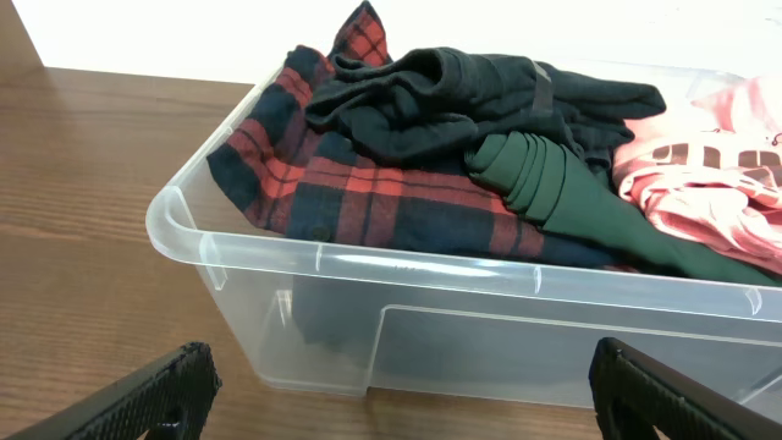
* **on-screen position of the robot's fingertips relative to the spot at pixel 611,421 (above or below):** Above.
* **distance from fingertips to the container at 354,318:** 4 inches.
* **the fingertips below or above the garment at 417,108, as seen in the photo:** Below.
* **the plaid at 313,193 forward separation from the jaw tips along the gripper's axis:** 5 inches.
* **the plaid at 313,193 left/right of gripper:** Left.
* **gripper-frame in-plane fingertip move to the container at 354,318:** The in-plane displacement from the gripper axis to the container at 354,318 amounts to 1 inch left and 2 inches down.
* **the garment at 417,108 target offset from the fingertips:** Right: 0 inches / up: 1 inch / forward: 5 inches.
